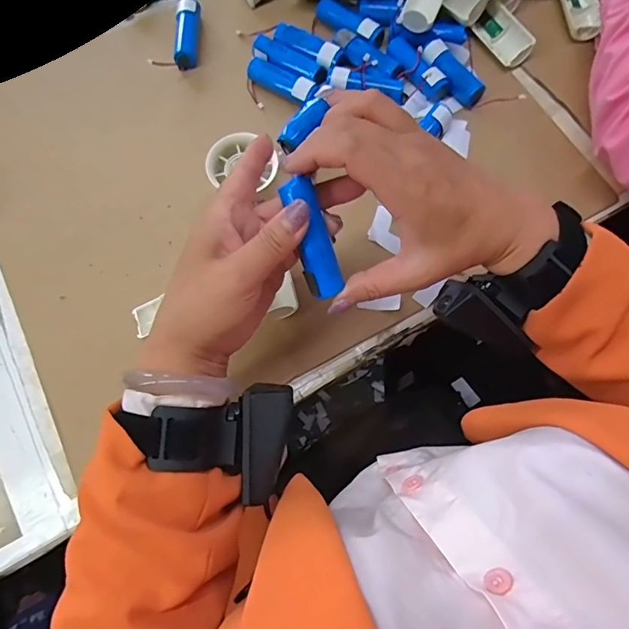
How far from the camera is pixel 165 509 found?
9.92 inches

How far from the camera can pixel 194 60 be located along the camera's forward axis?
45.9 cm

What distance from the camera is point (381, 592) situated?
0.643ft

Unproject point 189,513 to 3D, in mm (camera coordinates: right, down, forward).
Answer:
(-69, 110, 259)

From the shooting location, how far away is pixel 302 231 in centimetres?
26.5

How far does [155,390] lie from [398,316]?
20.3 centimetres

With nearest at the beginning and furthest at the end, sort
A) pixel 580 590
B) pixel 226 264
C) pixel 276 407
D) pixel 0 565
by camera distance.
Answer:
pixel 580 590 → pixel 226 264 → pixel 276 407 → pixel 0 565

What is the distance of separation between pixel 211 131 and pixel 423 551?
39.8 cm

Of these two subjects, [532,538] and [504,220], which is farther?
[504,220]

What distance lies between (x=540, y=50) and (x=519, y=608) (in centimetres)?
48.2

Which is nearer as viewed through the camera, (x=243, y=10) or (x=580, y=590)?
(x=580, y=590)

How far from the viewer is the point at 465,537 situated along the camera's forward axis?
0.727 feet

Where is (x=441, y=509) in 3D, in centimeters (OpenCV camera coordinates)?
(6.4, 9.9, 23.7)

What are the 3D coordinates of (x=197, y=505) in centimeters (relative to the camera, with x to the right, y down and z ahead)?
(-6.5, 10.7, 26.3)

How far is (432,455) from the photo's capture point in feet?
1.15

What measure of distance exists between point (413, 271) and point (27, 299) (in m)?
0.33

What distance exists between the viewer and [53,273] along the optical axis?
40.4cm

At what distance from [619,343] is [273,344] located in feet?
0.79

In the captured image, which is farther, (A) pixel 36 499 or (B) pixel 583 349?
(A) pixel 36 499

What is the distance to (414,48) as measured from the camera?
1.454 feet

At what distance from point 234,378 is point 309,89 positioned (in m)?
0.28

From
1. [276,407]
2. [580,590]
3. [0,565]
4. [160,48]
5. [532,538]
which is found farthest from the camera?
[160,48]

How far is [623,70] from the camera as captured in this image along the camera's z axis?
36.8cm
